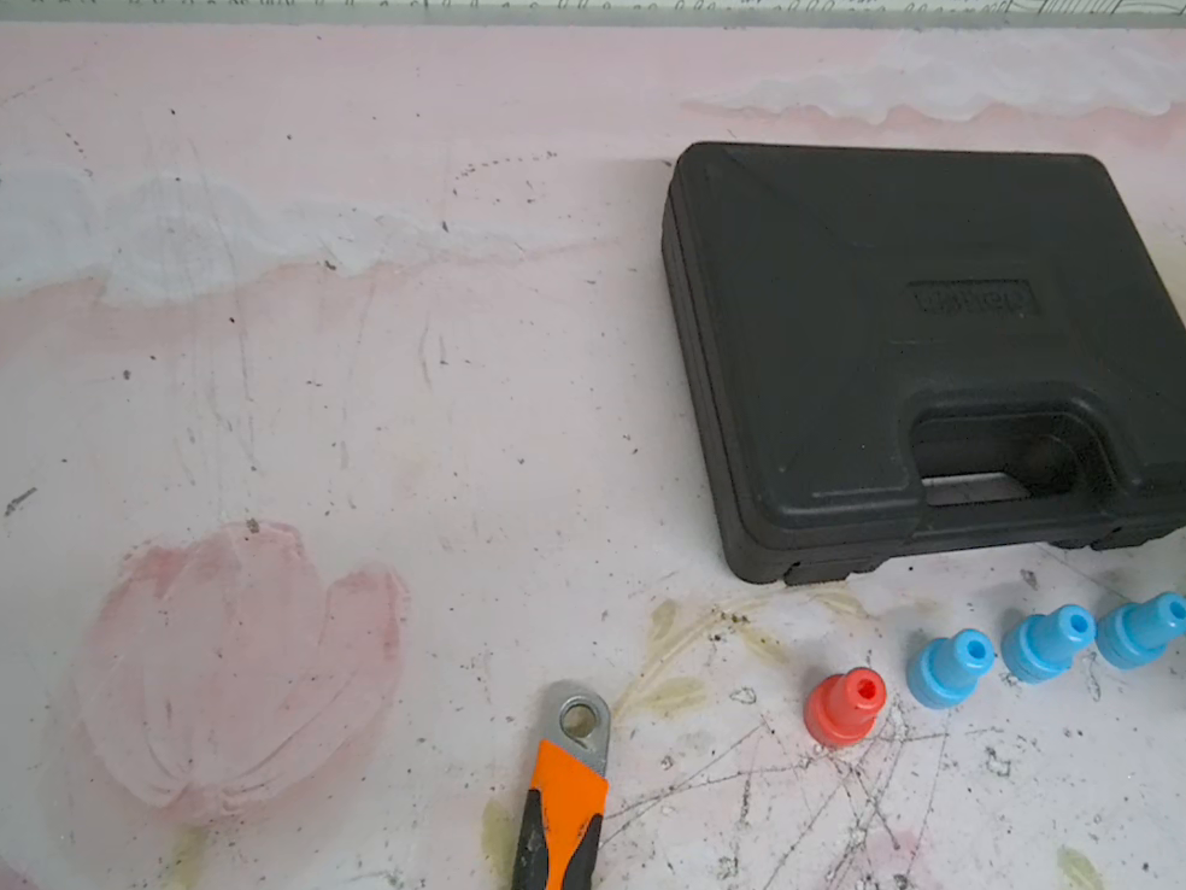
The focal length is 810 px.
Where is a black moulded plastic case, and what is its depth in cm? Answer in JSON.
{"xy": [951, 385], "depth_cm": 33.5}
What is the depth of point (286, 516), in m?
0.325
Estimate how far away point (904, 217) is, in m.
0.369
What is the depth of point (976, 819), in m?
0.332
